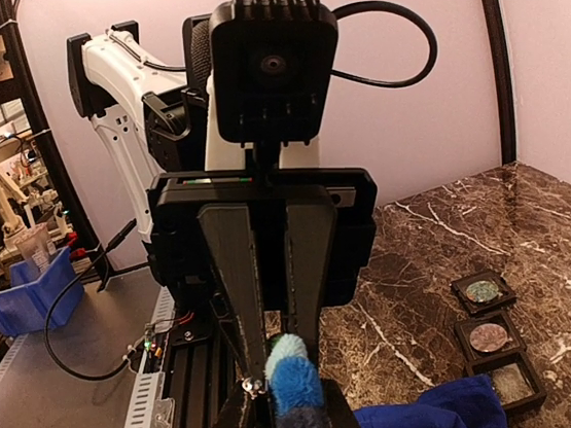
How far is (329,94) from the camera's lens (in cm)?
64.2

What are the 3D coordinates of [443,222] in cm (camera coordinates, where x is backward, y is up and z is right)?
(-59.0, -1.6, 28.5)

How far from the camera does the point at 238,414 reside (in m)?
0.073

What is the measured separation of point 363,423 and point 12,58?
828 mm

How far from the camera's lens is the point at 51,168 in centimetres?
62.6

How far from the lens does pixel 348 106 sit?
655mm

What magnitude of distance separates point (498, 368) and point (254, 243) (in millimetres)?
335

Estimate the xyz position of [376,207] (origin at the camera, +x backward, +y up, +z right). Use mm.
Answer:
(-715, 14, 188)

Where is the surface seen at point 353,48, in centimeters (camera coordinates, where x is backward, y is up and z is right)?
(-61.7, 31.6, 13.0)

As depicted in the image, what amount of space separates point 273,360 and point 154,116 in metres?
0.249

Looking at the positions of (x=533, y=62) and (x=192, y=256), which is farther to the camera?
(x=533, y=62)

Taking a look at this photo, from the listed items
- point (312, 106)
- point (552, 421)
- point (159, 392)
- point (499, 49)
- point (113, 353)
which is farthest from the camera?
point (499, 49)

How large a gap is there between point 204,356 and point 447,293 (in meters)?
0.341

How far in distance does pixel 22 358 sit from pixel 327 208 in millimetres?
710

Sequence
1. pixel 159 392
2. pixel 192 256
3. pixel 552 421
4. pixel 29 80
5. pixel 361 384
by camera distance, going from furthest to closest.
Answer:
pixel 29 80 → pixel 159 392 → pixel 361 384 → pixel 552 421 → pixel 192 256

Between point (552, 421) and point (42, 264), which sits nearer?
point (552, 421)

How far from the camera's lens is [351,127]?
67.0 centimetres

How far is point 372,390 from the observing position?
0.338 m

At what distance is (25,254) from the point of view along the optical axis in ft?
1.906

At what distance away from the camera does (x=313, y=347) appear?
0.335 feet

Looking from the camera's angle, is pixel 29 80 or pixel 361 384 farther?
pixel 29 80

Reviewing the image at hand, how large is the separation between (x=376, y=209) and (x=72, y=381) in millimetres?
647

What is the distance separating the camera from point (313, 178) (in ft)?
0.511
